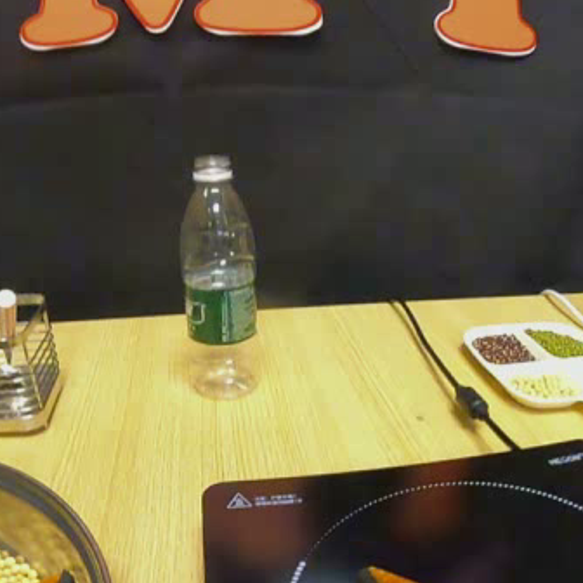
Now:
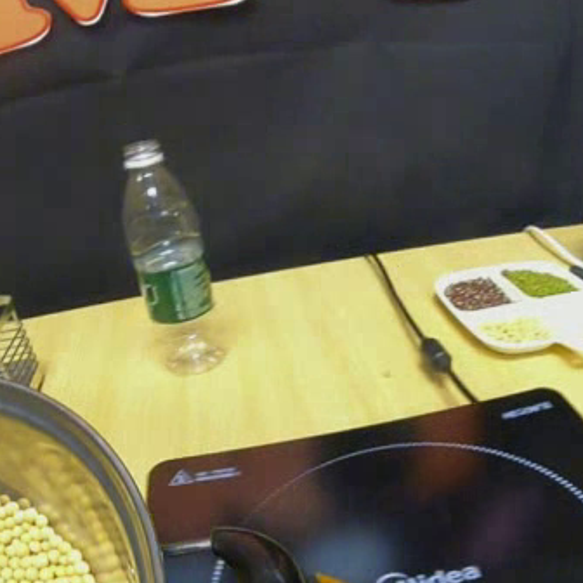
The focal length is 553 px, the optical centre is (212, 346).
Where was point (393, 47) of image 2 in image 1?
[442, 97]
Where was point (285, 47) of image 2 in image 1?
[341, 83]
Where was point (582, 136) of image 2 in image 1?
out of view
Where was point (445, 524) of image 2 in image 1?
[507, 557]
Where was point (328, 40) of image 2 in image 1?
[386, 84]
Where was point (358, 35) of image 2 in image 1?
[412, 81]
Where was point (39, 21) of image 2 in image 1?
[105, 21]
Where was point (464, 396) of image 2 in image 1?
[503, 443]
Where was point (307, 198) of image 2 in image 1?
[339, 237]
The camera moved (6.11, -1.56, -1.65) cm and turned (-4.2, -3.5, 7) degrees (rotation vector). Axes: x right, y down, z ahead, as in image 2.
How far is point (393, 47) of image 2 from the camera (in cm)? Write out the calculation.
Same point in image 1: (442, 97)
Lens distortion: too large to triangulate
Depth by eye ~ 57.8 cm
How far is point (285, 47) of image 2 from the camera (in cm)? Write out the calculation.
Same point in image 1: (341, 83)
Lens distortion: too large to triangulate
Depth by eye ~ 57.8 cm
